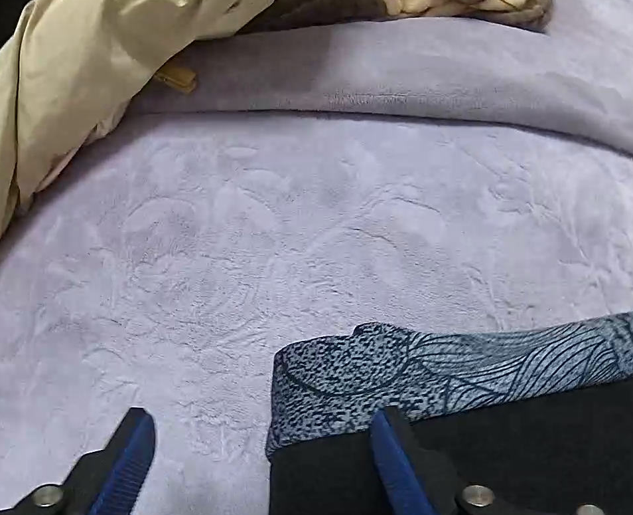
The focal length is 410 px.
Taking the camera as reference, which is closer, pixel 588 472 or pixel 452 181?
pixel 588 472

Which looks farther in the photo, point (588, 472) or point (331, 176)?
point (331, 176)

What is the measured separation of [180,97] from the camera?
0.941 feet

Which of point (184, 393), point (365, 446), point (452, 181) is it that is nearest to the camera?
point (365, 446)

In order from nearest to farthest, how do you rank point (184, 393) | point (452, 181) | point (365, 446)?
point (365, 446), point (184, 393), point (452, 181)

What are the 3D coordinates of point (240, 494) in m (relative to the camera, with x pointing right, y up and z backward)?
(-0.031, -0.105, -0.158)

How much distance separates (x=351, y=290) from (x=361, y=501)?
0.118 m

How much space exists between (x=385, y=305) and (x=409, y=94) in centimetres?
16.4

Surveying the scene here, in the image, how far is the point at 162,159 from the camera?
0.860 feet

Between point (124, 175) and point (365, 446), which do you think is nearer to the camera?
point (365, 446)

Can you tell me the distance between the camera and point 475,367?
0.412 ft

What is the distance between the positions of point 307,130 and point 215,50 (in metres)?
0.116

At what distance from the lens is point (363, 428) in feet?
0.373

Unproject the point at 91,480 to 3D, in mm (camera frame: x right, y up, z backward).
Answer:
(-49, -49, -71)

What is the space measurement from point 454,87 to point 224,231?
199 millimetres

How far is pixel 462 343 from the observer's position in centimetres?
13.3

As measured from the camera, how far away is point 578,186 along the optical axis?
243mm

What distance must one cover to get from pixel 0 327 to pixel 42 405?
6.9cm

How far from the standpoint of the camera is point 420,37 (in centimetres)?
30.6

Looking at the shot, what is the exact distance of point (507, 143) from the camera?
0.868ft

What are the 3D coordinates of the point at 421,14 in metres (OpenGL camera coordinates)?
(0.105, 0.230, -0.333)

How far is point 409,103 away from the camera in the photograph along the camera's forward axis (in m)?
0.279

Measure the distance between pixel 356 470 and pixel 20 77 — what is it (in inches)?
11.55
